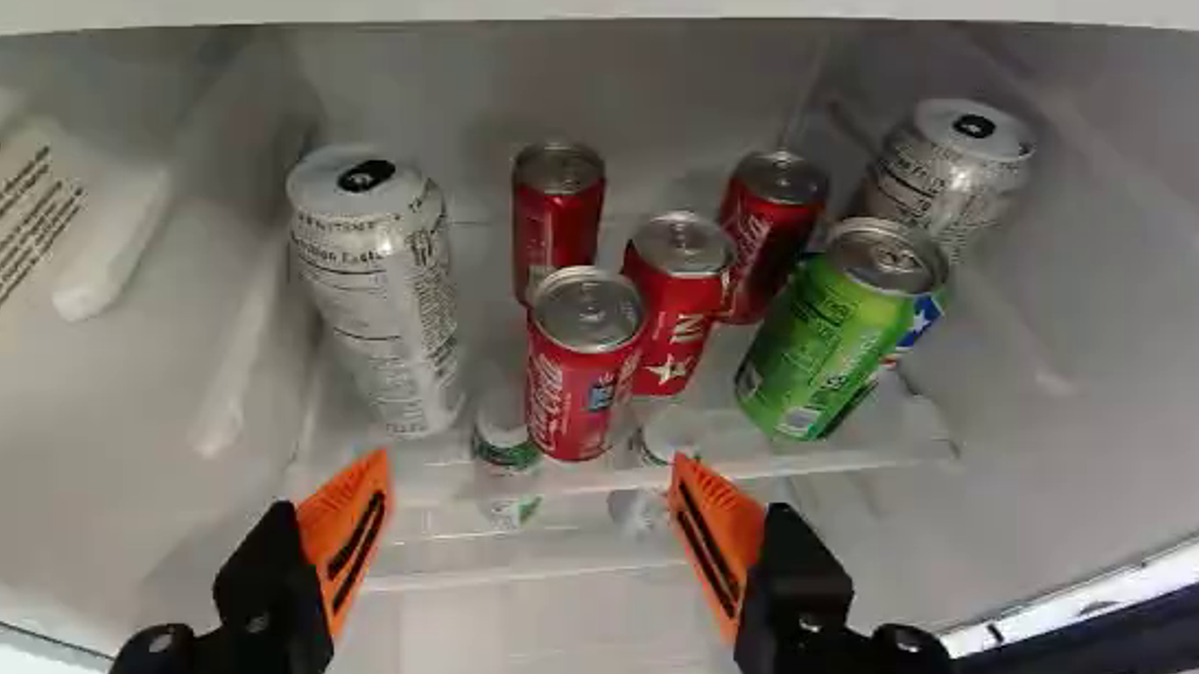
The distance separating the shelf and the tall white can at pixel (383, 299) is roughly 28.8 cm.
To fit around the silver can at pixel (945, 172), the fingers should spread 6.1 cm.
The distance from the camera to the green can at pixel (826, 339) comes out to 25.0 cm.
